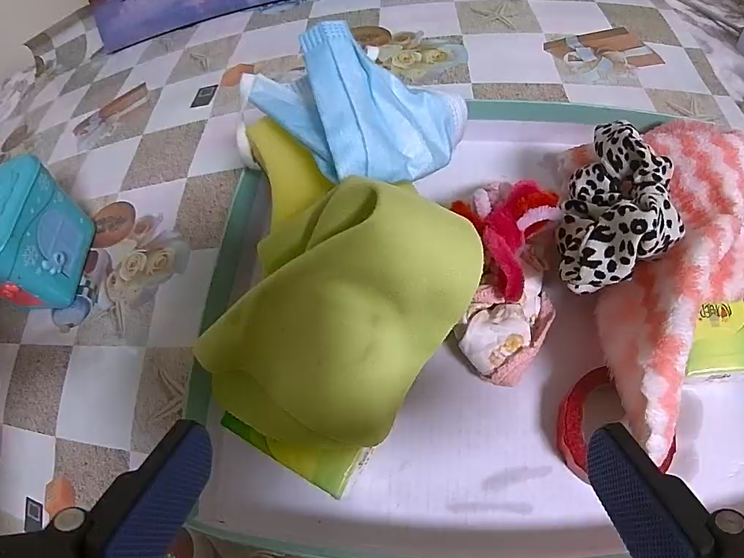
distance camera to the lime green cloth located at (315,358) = 0.152 m
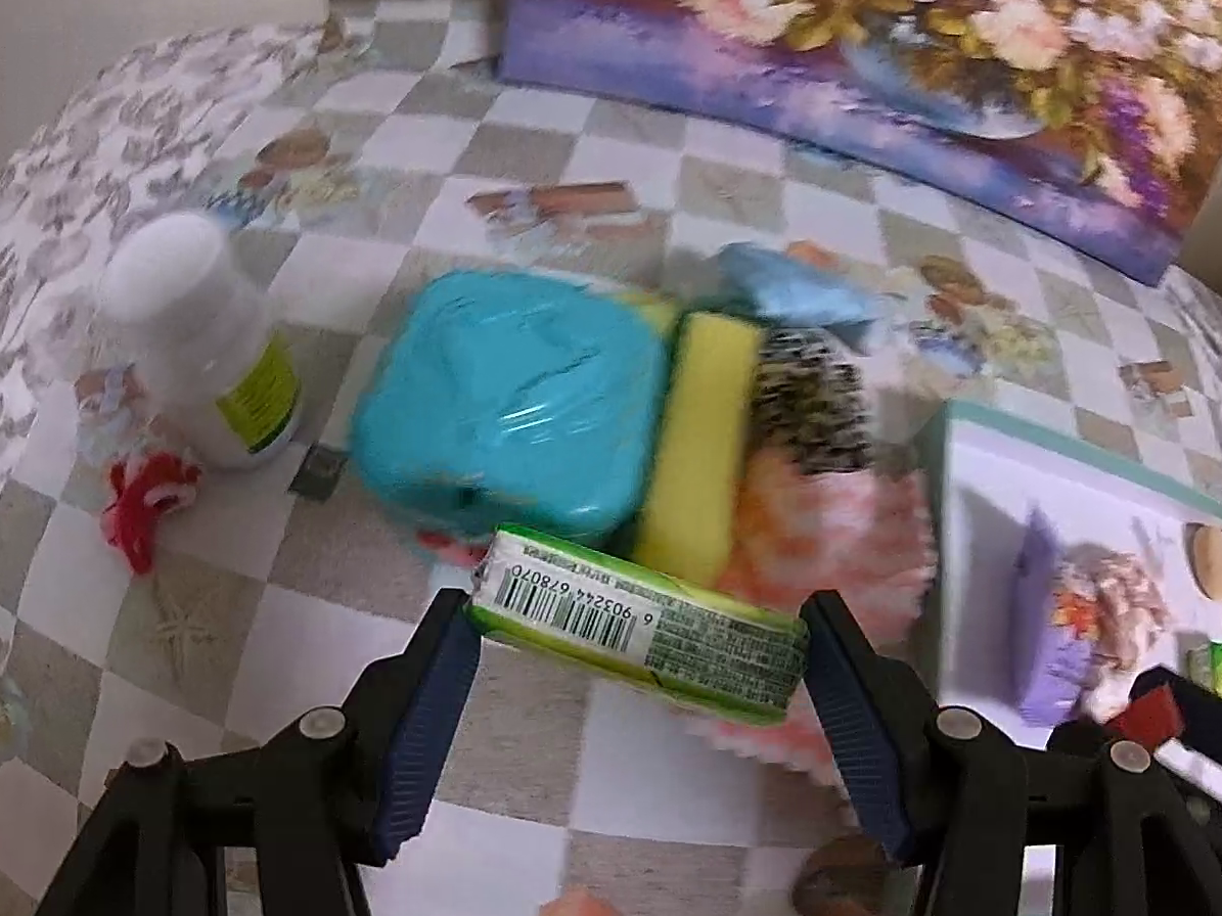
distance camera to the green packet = 0.107 m
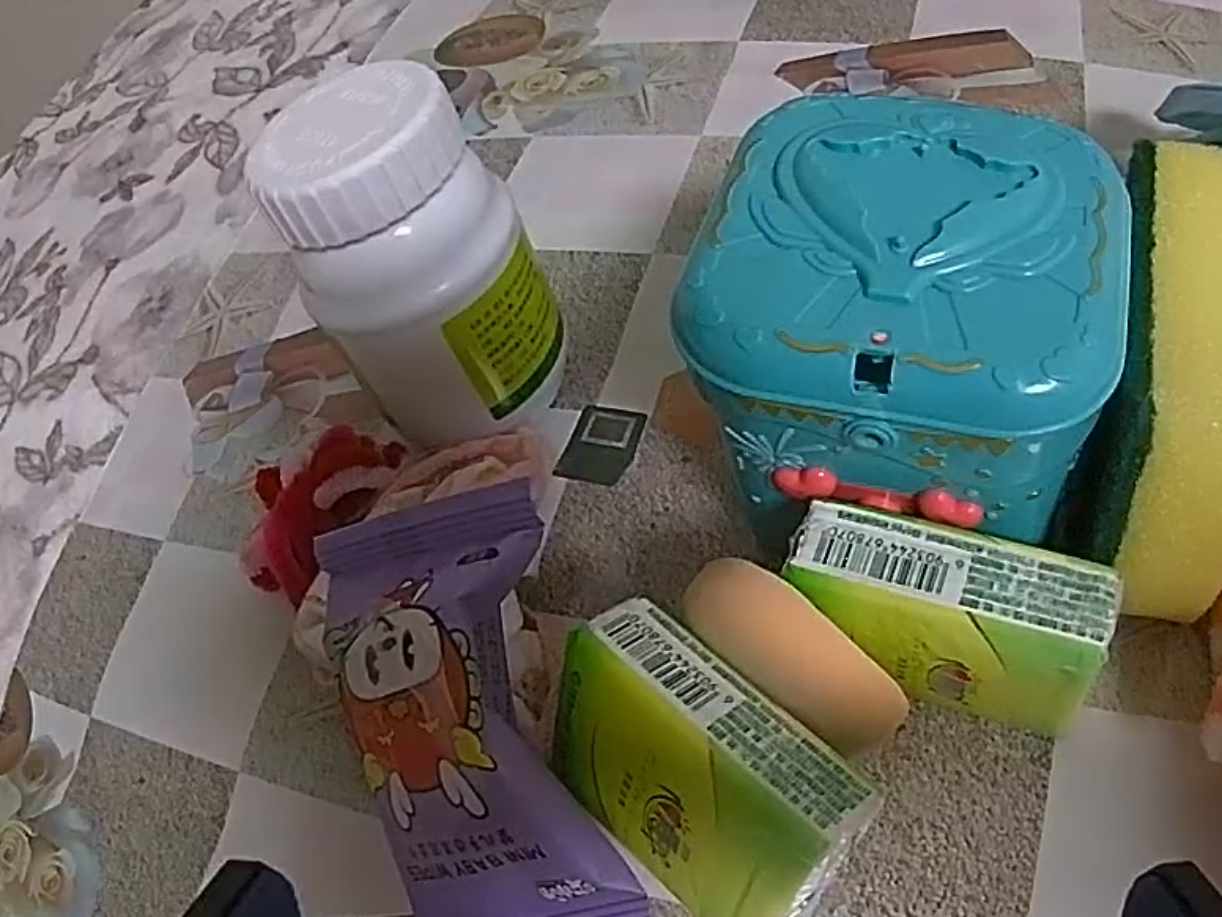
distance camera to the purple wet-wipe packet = 0.176 m
